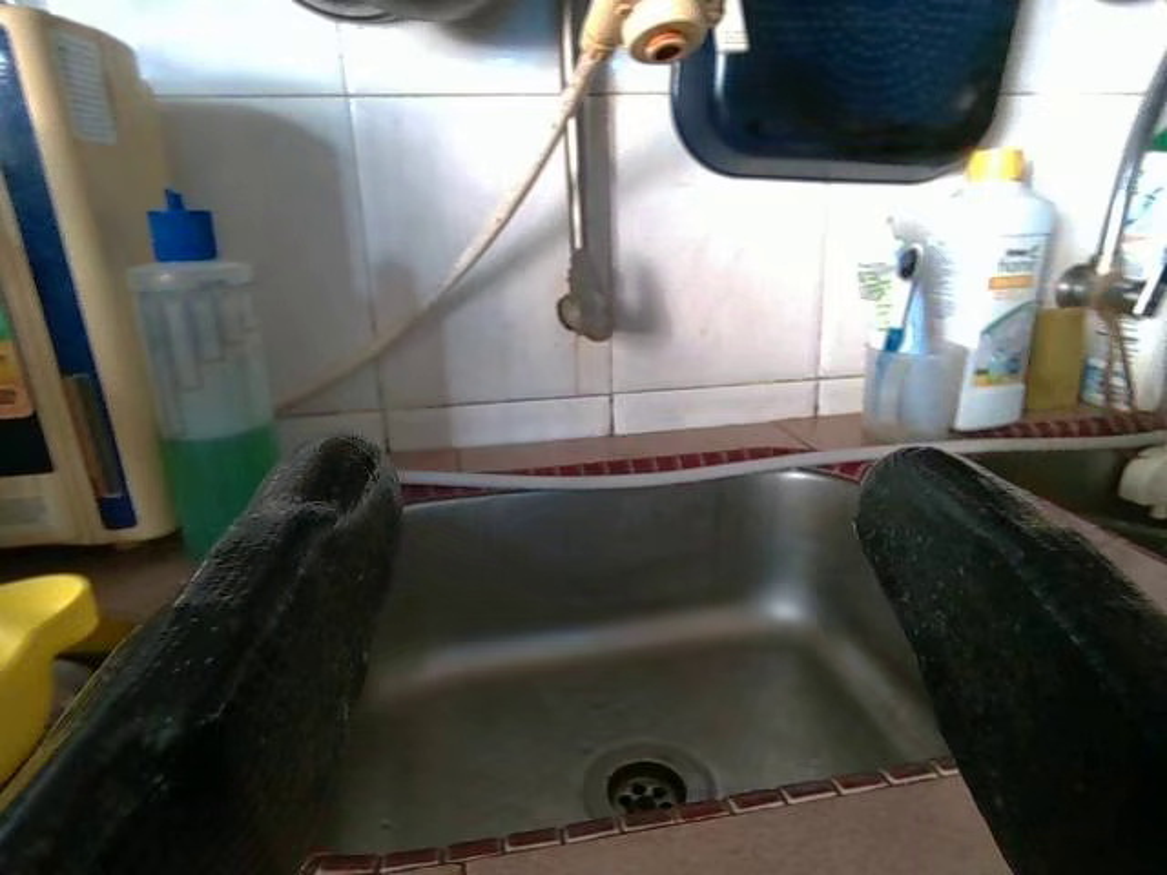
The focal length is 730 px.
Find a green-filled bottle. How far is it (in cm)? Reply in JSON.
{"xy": [196, 314], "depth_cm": 36.4}
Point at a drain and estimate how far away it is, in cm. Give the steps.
Position in the image: (646, 784)
Edges: (607, 789), (683, 781)
Apparent size = sqrt((683 - 607)^2 + (789 - 781)^2) = 76 px
Real size ≈ 4.9 cm
Distance from the camera = focal length * real size / apparent size = 730 * 4.9 / 76 = 47.1 cm
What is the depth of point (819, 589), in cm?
56.3
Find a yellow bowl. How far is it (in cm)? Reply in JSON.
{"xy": [46, 611], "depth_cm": 26.5}
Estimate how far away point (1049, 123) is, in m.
0.608
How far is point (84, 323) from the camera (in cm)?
36.0
